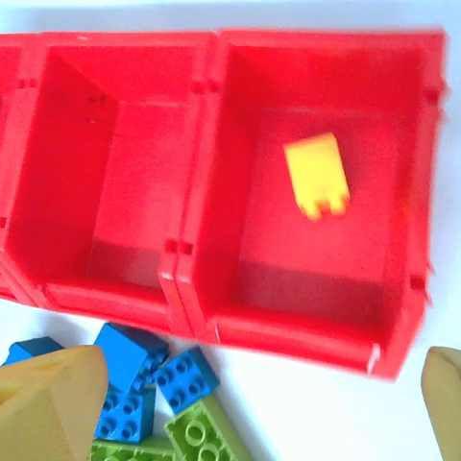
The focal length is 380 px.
If the image were flipped horizontally, which would be further left, the green brick at (202, 434) or the orange-yellow lego at (313, 157)?
=> the orange-yellow lego
Using pixel coordinates with the origin at the top-left corner, does the orange-yellow lego at (313, 157) have a smaller x value than the green brick at (202, 434)?
=> no
